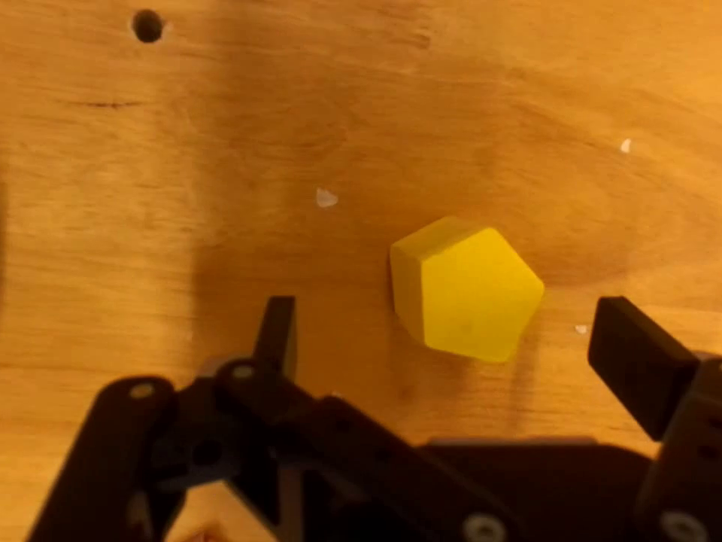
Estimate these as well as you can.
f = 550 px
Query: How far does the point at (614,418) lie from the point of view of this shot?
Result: The point at (614,418) is at a depth of 22.3 cm.
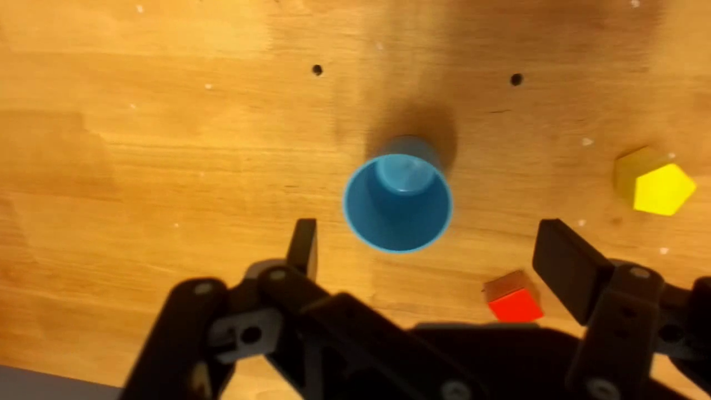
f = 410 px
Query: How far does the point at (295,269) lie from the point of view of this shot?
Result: The point at (295,269) is at a depth of 11.9 cm.
